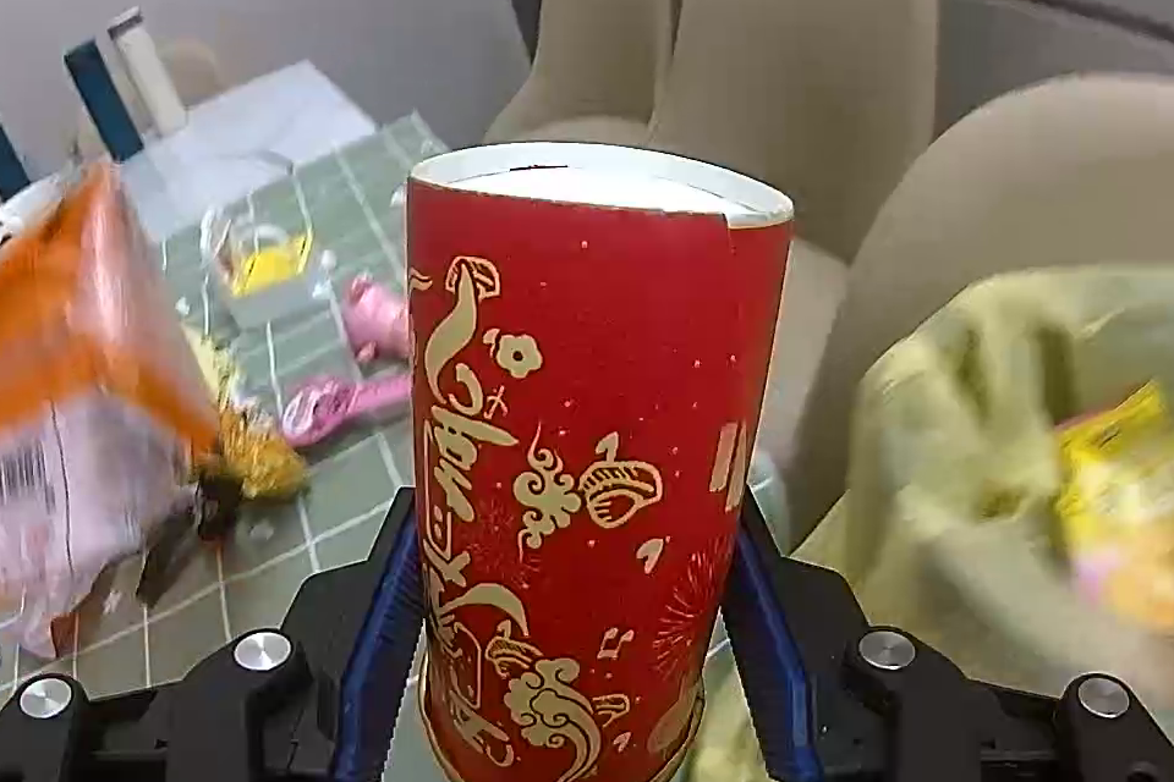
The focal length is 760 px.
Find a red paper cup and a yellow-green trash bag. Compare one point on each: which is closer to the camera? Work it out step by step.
Red paper cup: pixel (593, 299), depth ~ 7.6 cm
Yellow-green trash bag: pixel (939, 532), depth ~ 16.0 cm
Depths: 7.6 < 16.0
Closer: red paper cup
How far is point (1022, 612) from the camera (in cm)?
13.5
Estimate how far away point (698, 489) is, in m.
0.085
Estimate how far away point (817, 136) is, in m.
0.824
